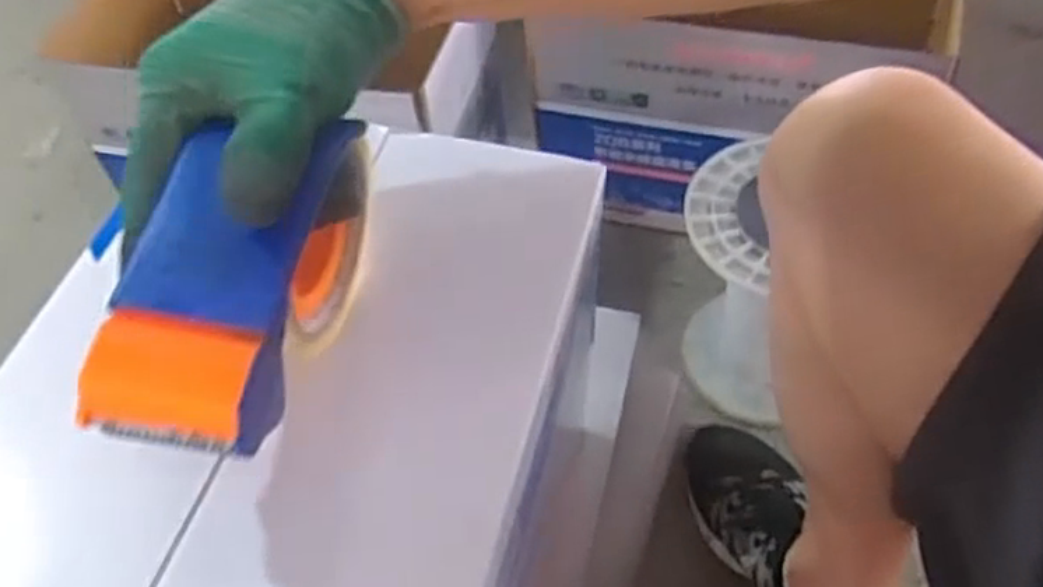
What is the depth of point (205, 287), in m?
0.331
